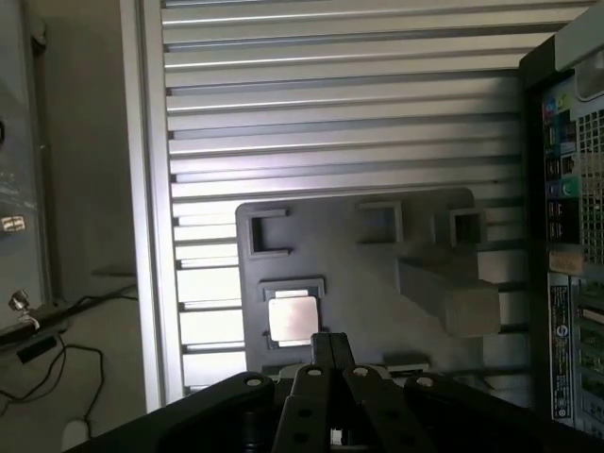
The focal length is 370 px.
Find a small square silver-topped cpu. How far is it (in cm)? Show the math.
Location: (293, 315)
Opposite edges: (269, 322), (317, 320)
Size in pixels = √((317 - 269)² + (322 - 320)²) = 48 px
Actual size ≈ 4.1 cm
Distance from the camera = focal length × actual size / size in pixels = 370 × 4.1 / 48 = 31.6 cm
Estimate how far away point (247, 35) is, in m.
0.336
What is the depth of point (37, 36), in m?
1.105
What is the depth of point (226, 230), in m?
0.338
